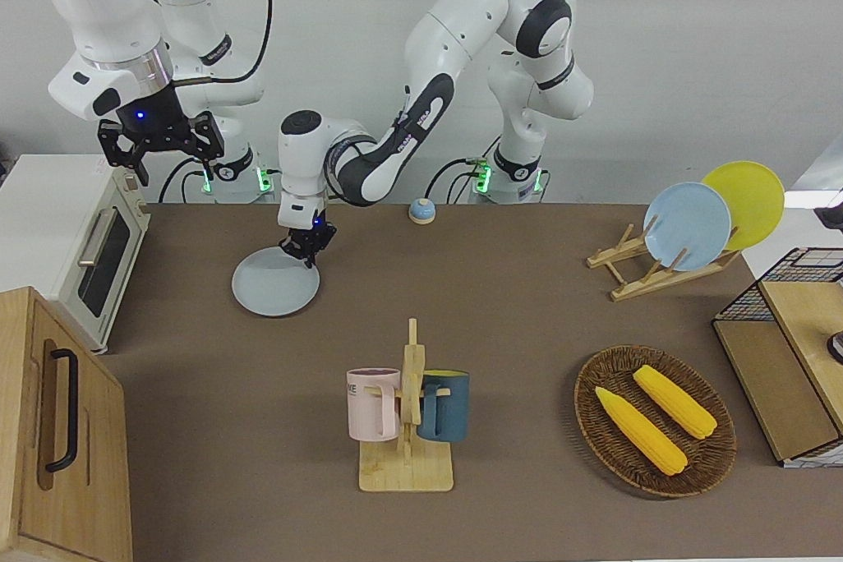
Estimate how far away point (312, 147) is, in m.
0.854
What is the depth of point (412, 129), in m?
0.836
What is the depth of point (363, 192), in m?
0.859
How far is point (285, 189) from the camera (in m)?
0.922
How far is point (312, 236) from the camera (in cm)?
104.8
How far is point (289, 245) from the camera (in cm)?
103.8
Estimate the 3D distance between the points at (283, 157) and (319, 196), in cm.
10.4
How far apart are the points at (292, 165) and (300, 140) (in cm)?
5.0
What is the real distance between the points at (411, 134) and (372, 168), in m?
0.086
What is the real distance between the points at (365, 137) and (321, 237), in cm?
26.7
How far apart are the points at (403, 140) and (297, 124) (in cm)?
18.1
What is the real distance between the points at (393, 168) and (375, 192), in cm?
5.1
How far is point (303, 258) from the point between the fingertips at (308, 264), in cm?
3.9
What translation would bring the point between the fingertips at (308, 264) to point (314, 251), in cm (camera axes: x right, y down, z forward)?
1.8, -2.8, -4.2
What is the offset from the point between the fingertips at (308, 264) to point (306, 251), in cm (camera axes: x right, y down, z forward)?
0.2, -2.5, -5.4
